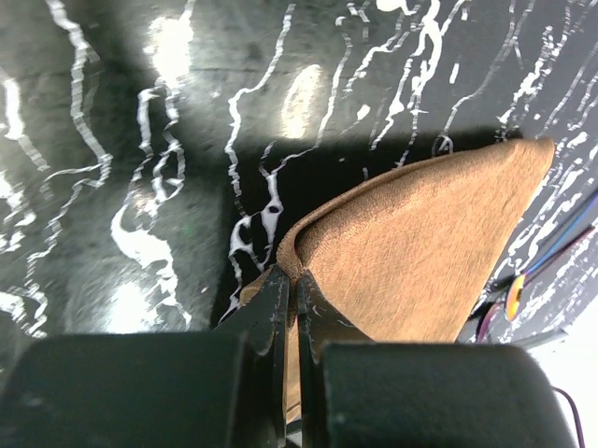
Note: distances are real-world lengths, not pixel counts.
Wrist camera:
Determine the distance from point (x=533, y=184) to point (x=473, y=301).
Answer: 11.6 cm
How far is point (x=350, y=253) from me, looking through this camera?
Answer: 19.5 cm
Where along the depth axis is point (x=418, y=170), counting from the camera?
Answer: 20.0 cm
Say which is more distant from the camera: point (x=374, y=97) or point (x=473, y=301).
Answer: Point (x=473, y=301)
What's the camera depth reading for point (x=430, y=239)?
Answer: 23.8 cm
